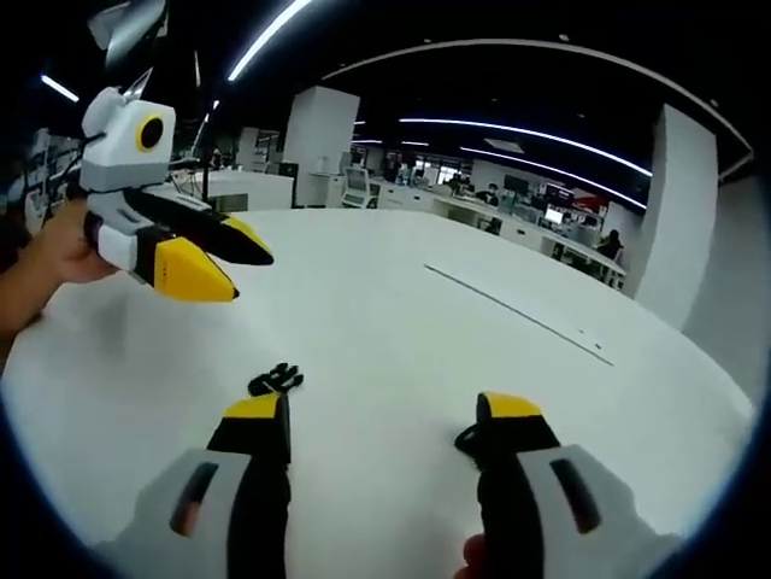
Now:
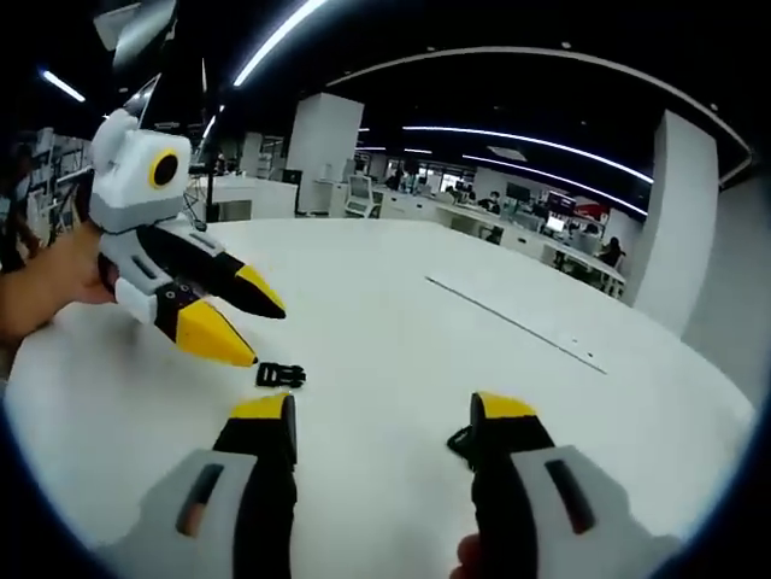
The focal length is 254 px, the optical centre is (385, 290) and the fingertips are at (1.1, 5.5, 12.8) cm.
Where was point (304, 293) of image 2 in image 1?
[299, 282]
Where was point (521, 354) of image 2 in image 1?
[529, 342]
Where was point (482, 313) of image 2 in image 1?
[486, 302]
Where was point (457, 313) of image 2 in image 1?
[459, 302]
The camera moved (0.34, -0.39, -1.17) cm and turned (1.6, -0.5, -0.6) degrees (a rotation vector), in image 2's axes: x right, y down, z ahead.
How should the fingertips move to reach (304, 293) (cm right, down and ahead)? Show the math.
In image 1: (299, 282)
Lens distortion: small
Corrected for the turn = (299, 282) rotated by (-1.6, 0.5, 0.6) degrees = (302, 288)
Disparity in y = 288 − 293 = -5 px, too small to triangulate
Estimated depth ≈ 26.4 cm
Right of the camera ≈ -8.7 cm
Down from the camera ≈ 0.4 cm
Offset = (right, down, depth) − fingertips = (-8.7, 0.4, 26.4) − (1.1, 5.5, 12.8) = (-9.8, -5.1, 13.6) cm
Between the fingers? no
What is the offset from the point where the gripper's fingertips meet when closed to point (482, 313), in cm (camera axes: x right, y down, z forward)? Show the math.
In image 1: (486, 302)
Lens distortion: small
Corrected for the turn = (486, 302) rotated by (-1.6, 0.5, 0.6) degrees = (489, 310)
Disparity in x = 489 − 482 = 7 px, too small to triangulate
Estimated depth ≈ 29.4 cm
Right of the camera ≈ 11.9 cm
Down from the camera ≈ 2.8 cm
Offset = (right, down, depth) − fingertips = (11.9, 2.8, 29.4) − (1.1, 5.5, 12.8) = (10.8, -2.7, 16.6) cm
Between the fingers? no
